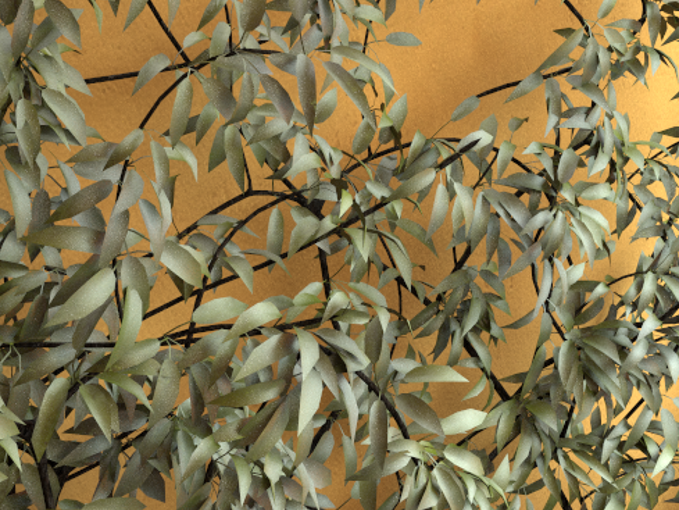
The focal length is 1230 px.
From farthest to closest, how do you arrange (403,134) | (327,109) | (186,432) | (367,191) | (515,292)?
(515,292) → (403,134) → (367,191) → (327,109) → (186,432)

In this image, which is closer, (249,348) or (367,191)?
(249,348)

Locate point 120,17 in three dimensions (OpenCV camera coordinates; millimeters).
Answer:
(-293, -318, 1659)

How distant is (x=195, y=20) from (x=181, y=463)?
0.65 m

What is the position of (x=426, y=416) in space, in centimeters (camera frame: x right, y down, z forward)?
(9, 17, 133)

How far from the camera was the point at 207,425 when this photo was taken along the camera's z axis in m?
1.39

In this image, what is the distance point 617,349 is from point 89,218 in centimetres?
81

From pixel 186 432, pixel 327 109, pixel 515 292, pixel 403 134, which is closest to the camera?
pixel 186 432

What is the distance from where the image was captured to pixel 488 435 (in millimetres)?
2051

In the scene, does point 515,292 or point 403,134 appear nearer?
point 403,134

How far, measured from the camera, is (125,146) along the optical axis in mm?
1194

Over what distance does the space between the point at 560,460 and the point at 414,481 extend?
0.51m

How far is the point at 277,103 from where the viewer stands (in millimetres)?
1217

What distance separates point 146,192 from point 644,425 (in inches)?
33.0

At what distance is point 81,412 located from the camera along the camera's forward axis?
4.21 feet

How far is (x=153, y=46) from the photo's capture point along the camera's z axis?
5.53 ft

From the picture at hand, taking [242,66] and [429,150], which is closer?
[242,66]

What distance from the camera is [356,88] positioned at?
1.21 meters

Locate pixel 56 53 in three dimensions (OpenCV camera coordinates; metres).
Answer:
(-0.32, -0.22, 1.39)

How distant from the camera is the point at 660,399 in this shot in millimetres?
1905

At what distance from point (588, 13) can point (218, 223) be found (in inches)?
34.9

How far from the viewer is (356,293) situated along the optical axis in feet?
5.60

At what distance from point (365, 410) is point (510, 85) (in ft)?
1.72
